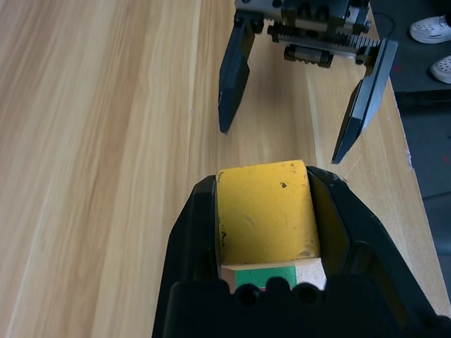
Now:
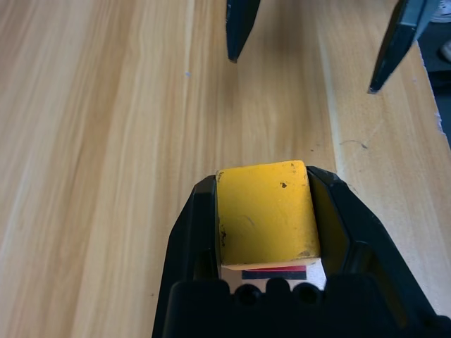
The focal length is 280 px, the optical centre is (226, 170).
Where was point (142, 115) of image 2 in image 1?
[151, 147]
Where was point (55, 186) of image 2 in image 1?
[73, 211]
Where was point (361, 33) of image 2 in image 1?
[344, 77]
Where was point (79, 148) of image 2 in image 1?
[94, 177]
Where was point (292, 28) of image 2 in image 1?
[283, 71]
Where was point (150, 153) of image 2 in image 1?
[158, 183]
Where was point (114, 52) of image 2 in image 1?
[125, 88]
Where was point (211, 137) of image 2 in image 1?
[212, 169]
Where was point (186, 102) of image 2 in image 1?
[190, 136]
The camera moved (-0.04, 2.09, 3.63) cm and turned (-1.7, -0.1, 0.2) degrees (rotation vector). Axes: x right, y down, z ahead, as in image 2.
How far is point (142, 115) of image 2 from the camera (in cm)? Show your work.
Same point in image 1: (151, 147)
Lens distortion: small
With the camera's turn undone = (151, 147) rotated by (1.7, 0.1, -0.2) degrees = (151, 139)
Shift in y = 139 - 115 = 24 px
Pixels from centre = 139 - 170 = -31 px
Depth = (focal length * move down - pixels from centre * move ahead) / shift = (280 * 2.09 - (-31) * 3.63) / 24 = (585.2 - (-112.53)) / 24 = 697.73 / 24 = 29.1 cm
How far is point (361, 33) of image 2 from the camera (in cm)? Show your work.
Same point in image 1: (344, 77)
Lens distortion: small
With the camera's turn undone = (344, 77) rotated by (1.7, 0.1, -0.2) degrees = (345, 67)
Shift in y = 67 - 33 = 34 px
Pixels from centre = 67 - 170 = -103 px
Depth = (focal length * move down - pixels from centre * move ahead) / shift = (280 * 2.09 - (-103) * 3.63) / 34 = (585.2 - (-373.89)) / 34 = 959.09 / 34 = 28.2 cm
